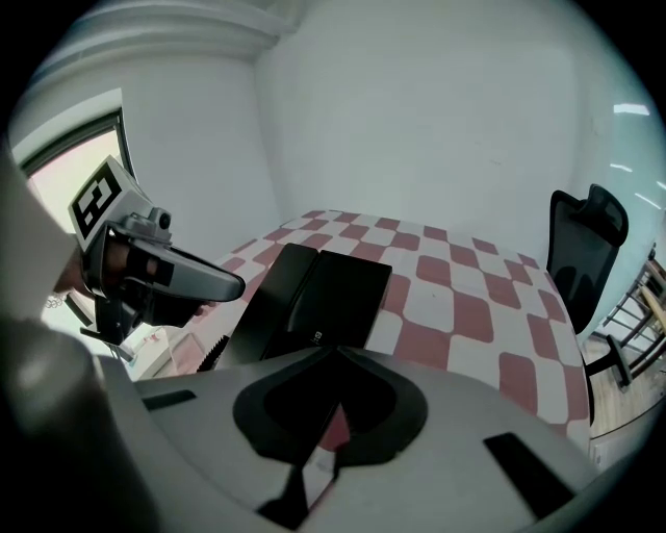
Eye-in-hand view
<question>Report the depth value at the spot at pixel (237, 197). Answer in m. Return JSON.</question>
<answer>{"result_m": 1.102}</answer>
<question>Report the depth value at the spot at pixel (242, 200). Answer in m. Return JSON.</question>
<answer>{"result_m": 1.152}</answer>
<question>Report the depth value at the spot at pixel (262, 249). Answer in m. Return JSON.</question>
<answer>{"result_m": 0.389}</answer>
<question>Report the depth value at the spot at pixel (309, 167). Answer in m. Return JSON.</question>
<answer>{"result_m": 1.073}</answer>
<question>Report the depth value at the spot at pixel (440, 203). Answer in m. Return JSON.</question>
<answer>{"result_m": 0.784}</answer>
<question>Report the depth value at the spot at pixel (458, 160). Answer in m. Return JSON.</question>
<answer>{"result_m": 0.606}</answer>
